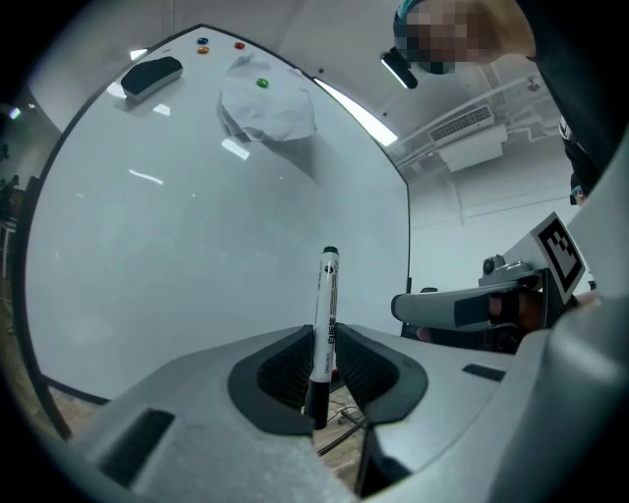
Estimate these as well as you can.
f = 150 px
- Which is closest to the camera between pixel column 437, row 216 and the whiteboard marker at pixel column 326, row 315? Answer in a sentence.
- Out of pixel column 437, row 216 and the whiteboard marker at pixel column 326, row 315, closest to the camera is the whiteboard marker at pixel column 326, row 315.
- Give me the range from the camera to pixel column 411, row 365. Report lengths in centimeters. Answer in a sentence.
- The camera is separated from pixel column 411, row 365 by 5.0 centimeters.
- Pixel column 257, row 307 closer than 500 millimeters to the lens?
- yes
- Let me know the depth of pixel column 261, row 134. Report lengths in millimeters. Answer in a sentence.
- The distance from the camera to pixel column 261, row 134 is 233 millimeters.
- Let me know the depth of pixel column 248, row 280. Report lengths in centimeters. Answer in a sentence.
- From where the picture was taken, pixel column 248, row 280 is about 22.8 centimeters away.
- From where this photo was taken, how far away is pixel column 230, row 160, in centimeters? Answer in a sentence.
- The distance between the lens and pixel column 230, row 160 is 20.9 centimeters.
